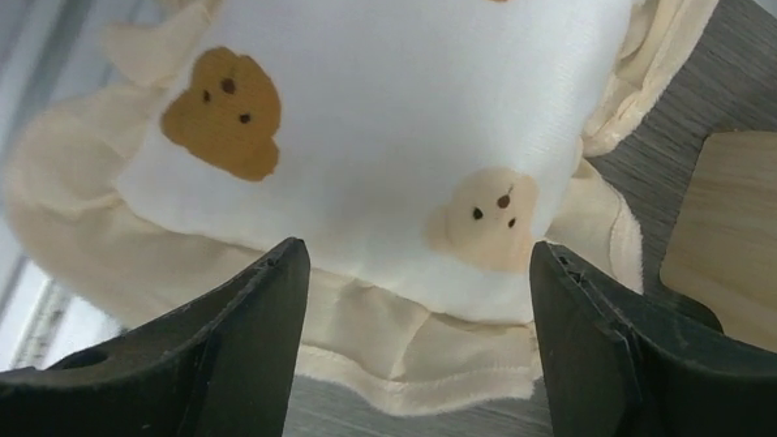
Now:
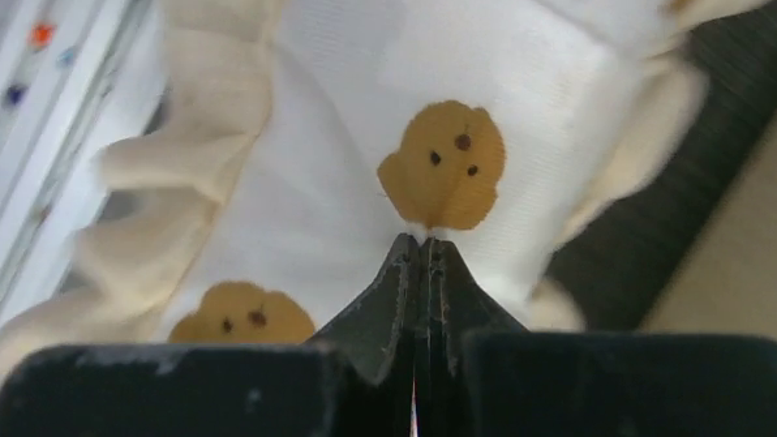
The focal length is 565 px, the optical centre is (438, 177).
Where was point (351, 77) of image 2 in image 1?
out of view
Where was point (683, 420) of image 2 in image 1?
on the gripper
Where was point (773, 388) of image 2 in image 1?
on the gripper
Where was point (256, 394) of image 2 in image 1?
on the gripper
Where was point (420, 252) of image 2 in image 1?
on the gripper
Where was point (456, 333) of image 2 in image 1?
on the gripper
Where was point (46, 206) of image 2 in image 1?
out of view
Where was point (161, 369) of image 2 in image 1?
on the gripper
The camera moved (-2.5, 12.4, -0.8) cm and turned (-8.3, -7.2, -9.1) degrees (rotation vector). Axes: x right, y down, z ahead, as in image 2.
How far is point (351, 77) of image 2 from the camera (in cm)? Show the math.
Same point in image 1: out of view, so can't triangulate
Depth ≈ 18.2 cm
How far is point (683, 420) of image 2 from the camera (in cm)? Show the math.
Same point in image 1: it moves with the camera, so can't triangulate
Depth ≈ 3.1 cm
